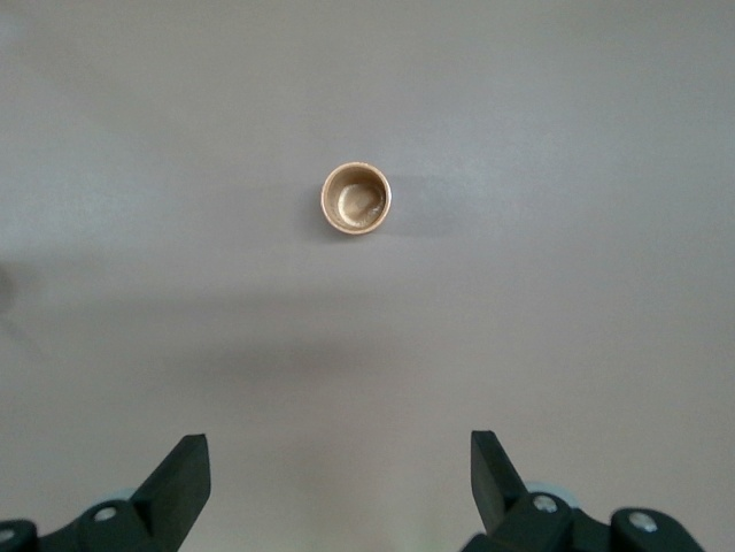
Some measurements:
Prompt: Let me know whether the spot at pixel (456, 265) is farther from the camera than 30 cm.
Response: yes

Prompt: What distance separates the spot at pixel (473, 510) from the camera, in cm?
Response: 66.9 cm

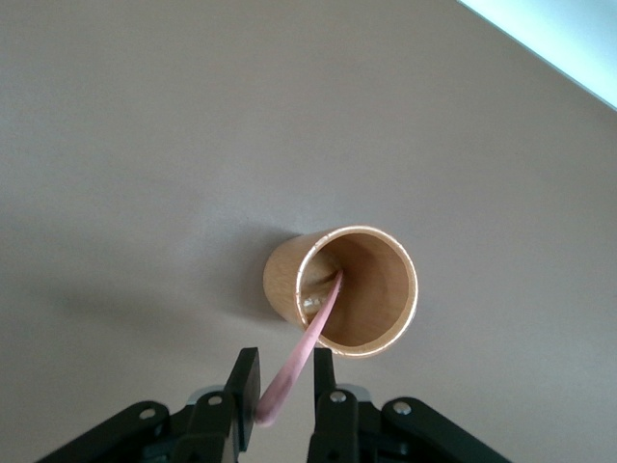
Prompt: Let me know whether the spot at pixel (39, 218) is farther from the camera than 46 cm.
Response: no

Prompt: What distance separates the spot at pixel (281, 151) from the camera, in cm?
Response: 33.3 cm

